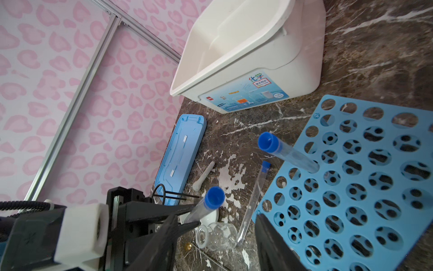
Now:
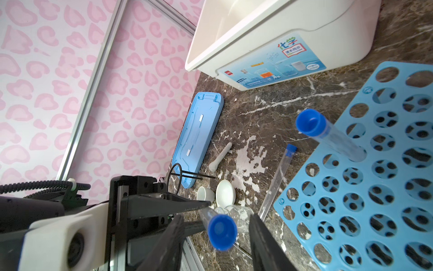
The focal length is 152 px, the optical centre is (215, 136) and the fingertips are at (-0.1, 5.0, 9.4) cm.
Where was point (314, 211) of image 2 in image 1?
[284, 219]
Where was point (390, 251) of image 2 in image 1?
[341, 246]
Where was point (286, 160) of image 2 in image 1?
[262, 175]
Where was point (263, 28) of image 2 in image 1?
[236, 65]
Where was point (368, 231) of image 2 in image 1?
[324, 230]
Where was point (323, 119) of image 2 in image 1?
[276, 139]
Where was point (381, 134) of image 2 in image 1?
[328, 150]
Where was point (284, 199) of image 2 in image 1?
[260, 211]
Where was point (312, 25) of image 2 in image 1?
[273, 66]
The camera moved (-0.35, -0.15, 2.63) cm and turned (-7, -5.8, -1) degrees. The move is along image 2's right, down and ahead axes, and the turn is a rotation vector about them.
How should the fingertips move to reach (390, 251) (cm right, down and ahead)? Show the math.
In image 1: (341, 246)
Lens distortion: small
Corrected for the turn = (341, 246) rotated by (7, 5.8, 1) degrees = (356, 230)
Shift in x = 356 - 390 = -34 px
Pixels from centre = 356 - 215 = 141 px
Depth = (focal length × move right - pixels from centre × move ahead) / shift = (152 × (-0.35) - 141 × 2.63) / (-34) = (-53.2 - 370.83) / (-34) = -424.03 / (-34) = 12.5 cm
Right of the camera ≈ 14.5 cm
Down from the camera ≈ 9.0 cm
From the fingertips = (right, down, depth) - fingertips = (14.5, 9.0, 12.5) - (-0.1, 5.0, 9.4) = (14.6, 4.0, 3.1) cm
Would closing now pinch that exact spot? no
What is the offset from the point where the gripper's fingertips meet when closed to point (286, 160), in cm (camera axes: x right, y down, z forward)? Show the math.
In image 1: (262, 175)
Lens distortion: small
Corrected for the turn = (262, 175) rotated by (7, 5.8, 1) degrees = (278, 158)
Shift in x = 278 - 286 = -8 px, too small to triangulate
Depth by eye ≈ 27.0 cm
Right of the camera ≈ 12.8 cm
Down from the camera ≈ 4.0 cm
From the fingertips = (right, down, depth) - fingertips = (12.8, 4.0, 27.0) - (-0.1, 5.0, 9.4) = (12.9, -1.0, 17.6) cm
Would closing now pinch that exact spot? no
